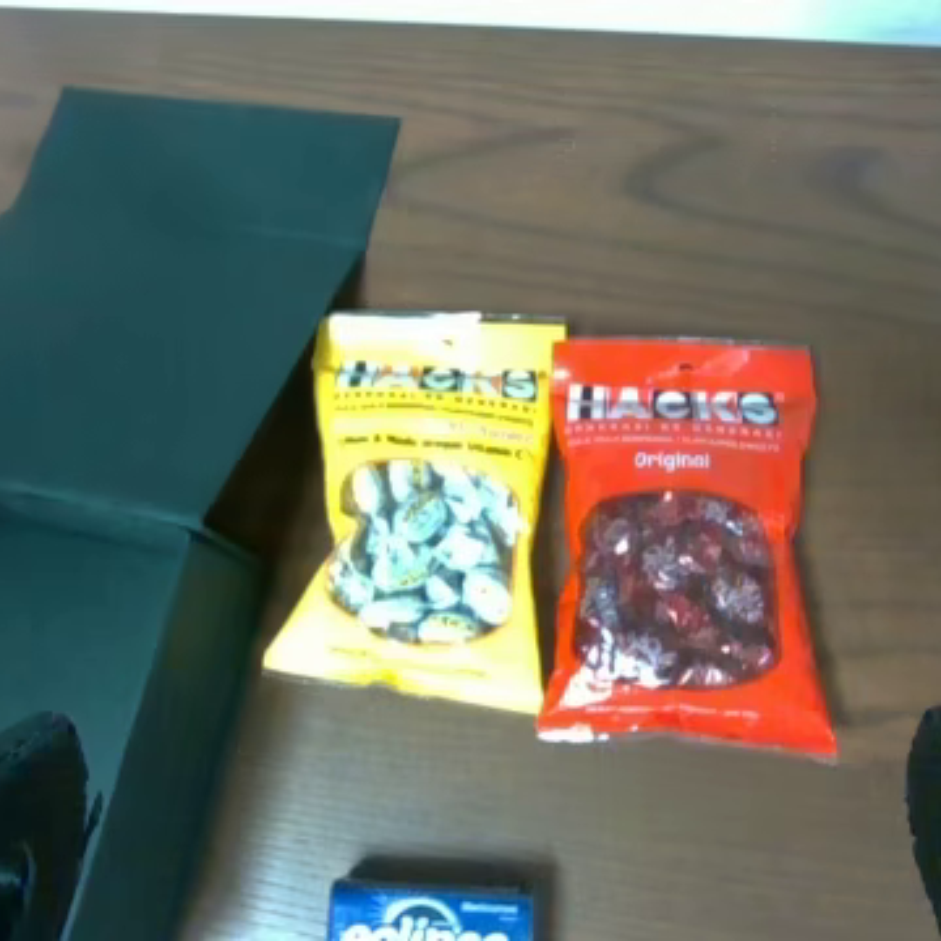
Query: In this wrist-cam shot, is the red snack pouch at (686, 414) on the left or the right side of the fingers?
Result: Right
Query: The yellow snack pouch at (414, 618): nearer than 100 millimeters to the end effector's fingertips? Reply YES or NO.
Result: NO
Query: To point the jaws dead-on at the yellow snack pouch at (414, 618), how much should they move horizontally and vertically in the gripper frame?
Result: Left by 29 millimeters, then down by 126 millimeters
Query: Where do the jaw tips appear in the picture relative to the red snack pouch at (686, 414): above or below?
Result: Below
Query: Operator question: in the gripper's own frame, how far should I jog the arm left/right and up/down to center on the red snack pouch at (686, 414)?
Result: Right by 83 millimeters, then down by 57 millimeters
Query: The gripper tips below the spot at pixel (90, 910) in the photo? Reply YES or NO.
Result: NO
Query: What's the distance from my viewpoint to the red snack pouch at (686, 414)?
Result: 356 millimeters
